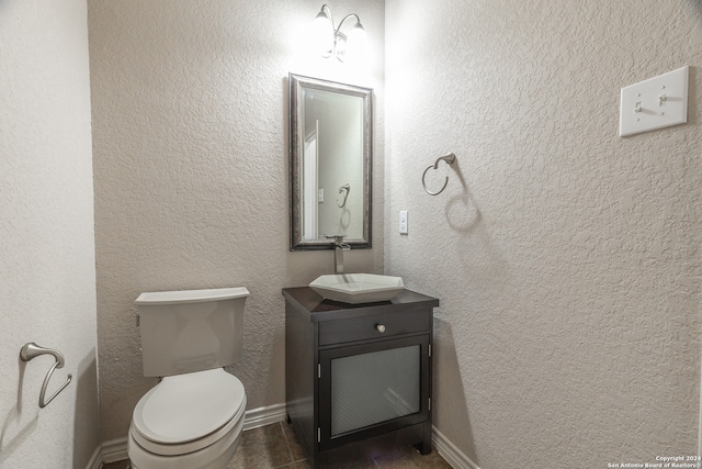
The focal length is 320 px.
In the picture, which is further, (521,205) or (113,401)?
(113,401)

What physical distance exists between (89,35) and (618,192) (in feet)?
6.97

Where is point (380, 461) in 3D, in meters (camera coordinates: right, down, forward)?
(0.14, 1.06, 1.48)

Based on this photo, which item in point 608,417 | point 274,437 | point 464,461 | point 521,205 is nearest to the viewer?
point 608,417

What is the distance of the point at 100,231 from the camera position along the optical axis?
1459mm

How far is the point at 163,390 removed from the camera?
1.29m

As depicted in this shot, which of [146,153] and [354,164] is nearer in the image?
[146,153]

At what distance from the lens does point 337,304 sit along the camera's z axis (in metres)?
1.42

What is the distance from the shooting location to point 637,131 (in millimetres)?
800

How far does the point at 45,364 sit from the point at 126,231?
66cm

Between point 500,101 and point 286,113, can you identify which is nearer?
point 500,101

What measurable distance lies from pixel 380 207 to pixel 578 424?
1375mm

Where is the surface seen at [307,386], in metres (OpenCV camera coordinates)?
(-0.19, 0.68, 1.42)

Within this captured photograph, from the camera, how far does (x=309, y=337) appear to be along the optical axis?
1368 millimetres

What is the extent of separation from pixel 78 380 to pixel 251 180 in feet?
3.69

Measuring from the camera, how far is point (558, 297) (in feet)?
3.31

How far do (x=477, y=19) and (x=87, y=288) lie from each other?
2.00 m

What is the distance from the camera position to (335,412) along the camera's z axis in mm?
1380

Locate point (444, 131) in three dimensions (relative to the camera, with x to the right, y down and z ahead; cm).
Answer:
(44, -48, 149)

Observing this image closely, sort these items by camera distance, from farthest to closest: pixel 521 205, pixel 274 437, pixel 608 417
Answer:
pixel 274 437 > pixel 521 205 > pixel 608 417

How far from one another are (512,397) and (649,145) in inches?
36.2

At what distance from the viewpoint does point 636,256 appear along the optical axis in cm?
82

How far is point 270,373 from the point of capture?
177 centimetres
